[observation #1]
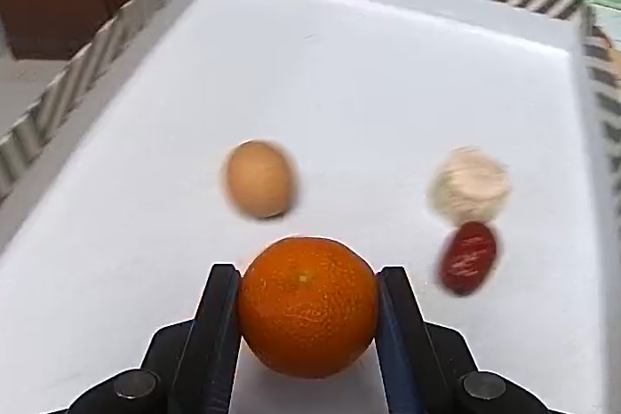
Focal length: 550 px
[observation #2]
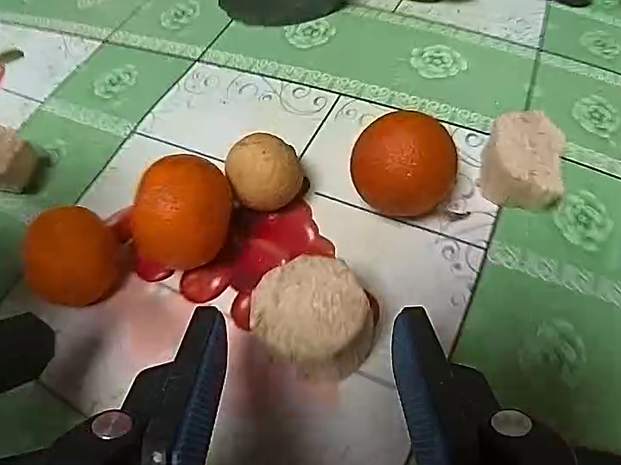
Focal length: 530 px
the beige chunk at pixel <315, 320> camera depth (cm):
12.4
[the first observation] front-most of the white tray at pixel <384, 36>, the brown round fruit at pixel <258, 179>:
brown round fruit
